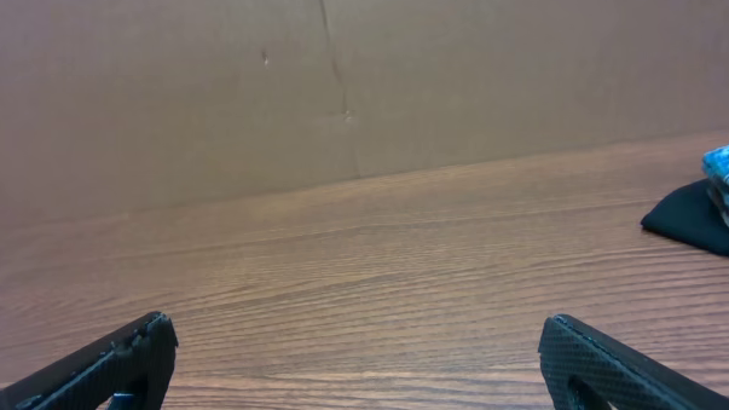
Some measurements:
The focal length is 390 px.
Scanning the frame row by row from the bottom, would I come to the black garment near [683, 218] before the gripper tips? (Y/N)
N

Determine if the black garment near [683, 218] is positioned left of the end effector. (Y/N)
N

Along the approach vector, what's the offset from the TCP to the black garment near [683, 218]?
0.265 metres

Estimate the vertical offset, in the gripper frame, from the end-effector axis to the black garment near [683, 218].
0.111 metres down

